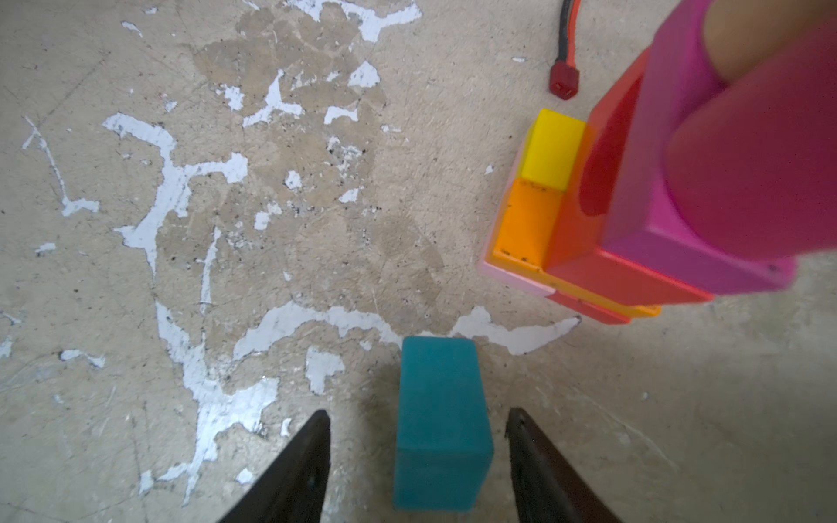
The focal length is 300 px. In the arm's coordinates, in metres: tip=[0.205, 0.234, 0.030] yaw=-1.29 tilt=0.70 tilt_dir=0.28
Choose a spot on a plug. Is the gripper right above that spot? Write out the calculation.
Plug: pixel (563, 84)
Spot straight below the gripper: (414, 428)
Offset right in the image ≈ 0.071 m
Offset up in the image ≈ 0.134 m
Image right, in the arm's axes = (cos(yaw), sin(yaw)) = (cos(-1.29), sin(-1.29)) = (0.277, -0.961)
Image up, in the arm's axes = (-sin(yaw), cos(yaw)) = (0.961, 0.277)
Move = offset right · image right + offset up · image up = 0.071 · (0.277, -0.961) + 0.134 · (0.961, 0.277) = (0.148, -0.031) m
New position = tip + move = (0.205, 0.234) + (0.148, -0.031) = (0.353, 0.203) m
Length of the move = √(0.148² + (-0.031)²) = 0.151 m
Lined up (within 0.02 m)? 0.151 ≥ 0.02, so no
